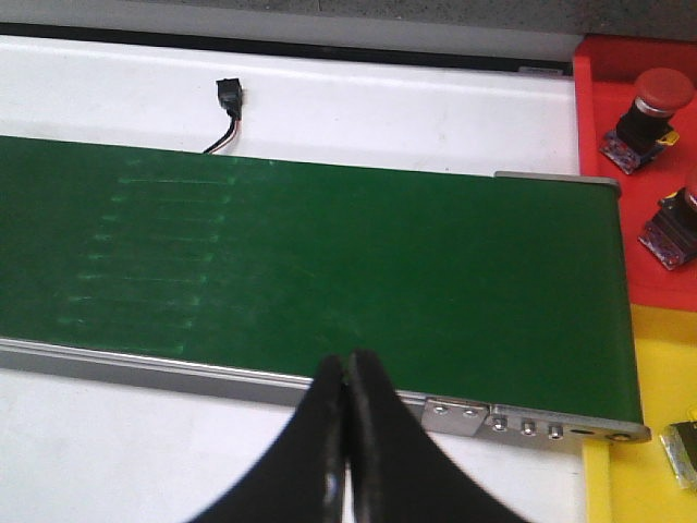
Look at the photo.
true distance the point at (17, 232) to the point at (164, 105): 0.195 metres
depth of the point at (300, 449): 0.077 metres
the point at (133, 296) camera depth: 0.324 metres
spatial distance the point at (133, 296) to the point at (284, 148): 0.196 metres
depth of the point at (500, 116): 0.466 metres
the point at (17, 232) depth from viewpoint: 0.351 metres
